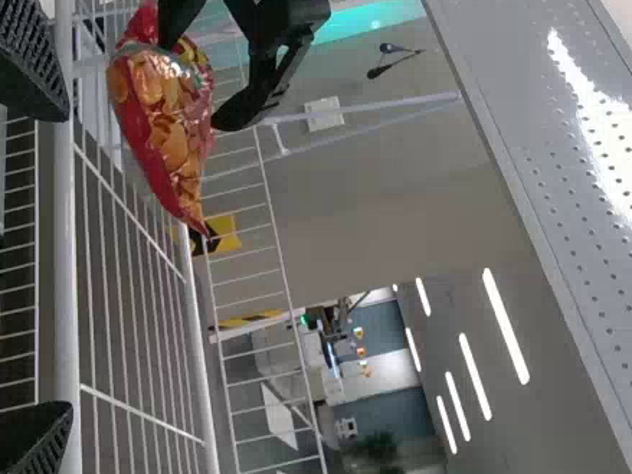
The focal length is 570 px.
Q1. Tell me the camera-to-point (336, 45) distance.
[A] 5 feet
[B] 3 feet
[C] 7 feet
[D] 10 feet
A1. C

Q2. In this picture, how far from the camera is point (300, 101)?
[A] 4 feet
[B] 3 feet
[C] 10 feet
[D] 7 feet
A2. D

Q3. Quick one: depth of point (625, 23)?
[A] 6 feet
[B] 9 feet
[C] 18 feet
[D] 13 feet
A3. A

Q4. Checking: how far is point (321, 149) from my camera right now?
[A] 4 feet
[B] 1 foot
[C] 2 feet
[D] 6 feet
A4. D

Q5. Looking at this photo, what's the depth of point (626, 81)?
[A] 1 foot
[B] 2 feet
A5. B

